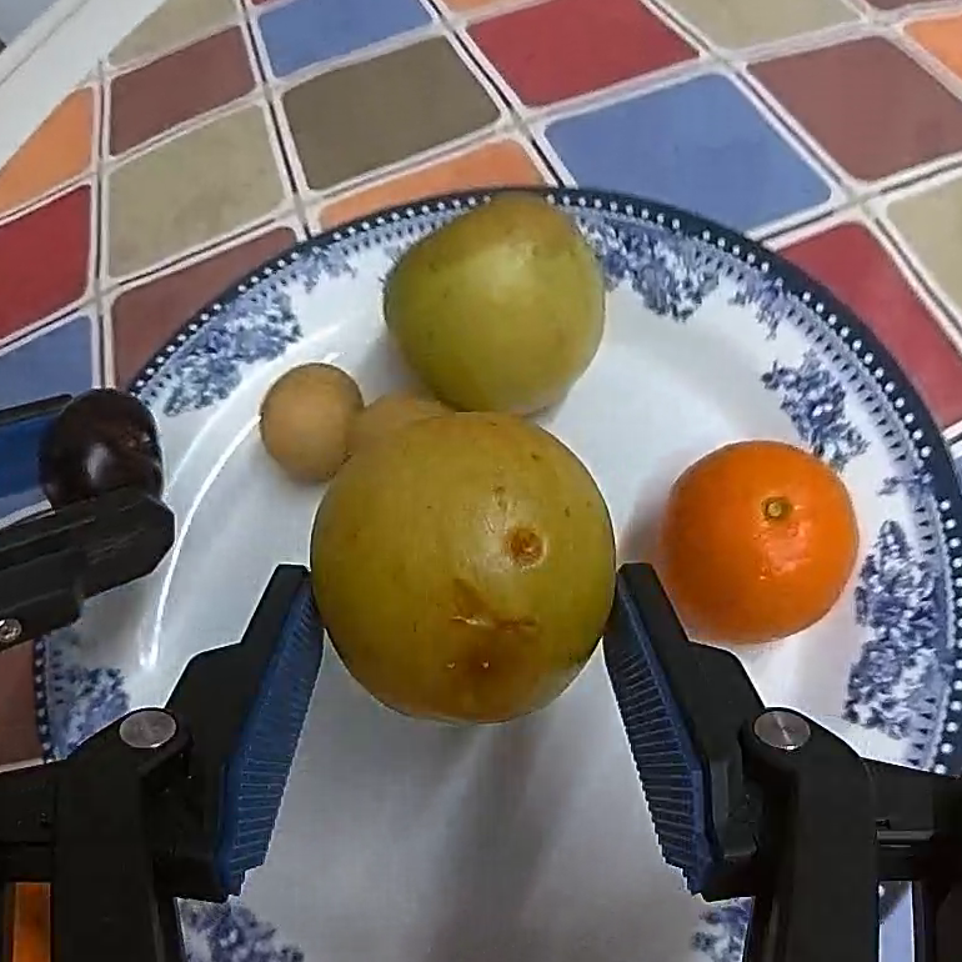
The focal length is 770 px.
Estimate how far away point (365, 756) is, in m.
0.150
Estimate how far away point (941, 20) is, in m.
0.242
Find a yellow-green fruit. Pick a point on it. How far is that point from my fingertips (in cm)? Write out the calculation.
Where the fingertips would meet: at (468, 588), depth ≈ 12.9 cm
Yellow-green fruit: at (496, 304), depth ≈ 15.5 cm
Ahead = object depth - fingertip depth = 15.5 - 12.9 = 2.6 cm
Right of the fingertips ≈ 0.6 cm
Down from the fingertips ≈ -5.1 cm
Distance = √(ahead² + right² + down²) = √(2.6² + 0.6² + (-5.1)²) = 5.8 cm
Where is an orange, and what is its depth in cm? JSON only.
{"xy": [761, 541], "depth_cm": 12.9}
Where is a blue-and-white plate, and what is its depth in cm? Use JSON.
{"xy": [927, 516], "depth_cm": 14.2}
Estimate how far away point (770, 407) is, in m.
0.169
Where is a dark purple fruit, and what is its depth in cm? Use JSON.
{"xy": [103, 460], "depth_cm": 13.9}
